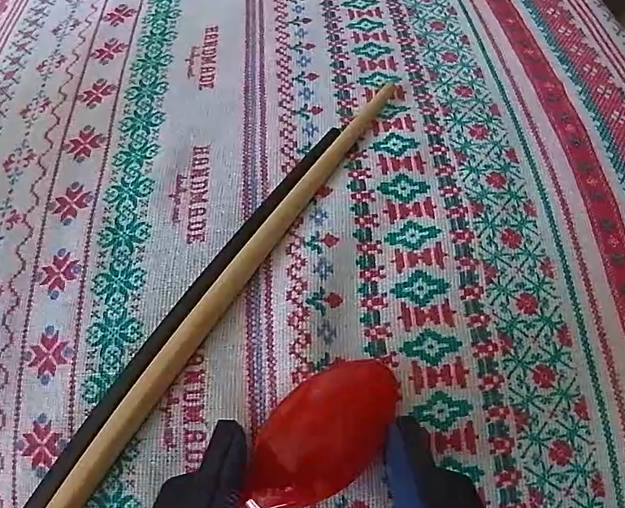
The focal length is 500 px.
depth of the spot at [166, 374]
12.9 centimetres

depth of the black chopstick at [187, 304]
14.0 centimetres

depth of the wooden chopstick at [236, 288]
14.1 centimetres

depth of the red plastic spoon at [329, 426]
10.8 centimetres

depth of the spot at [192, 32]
20.4 centimetres

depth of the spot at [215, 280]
14.5 centimetres

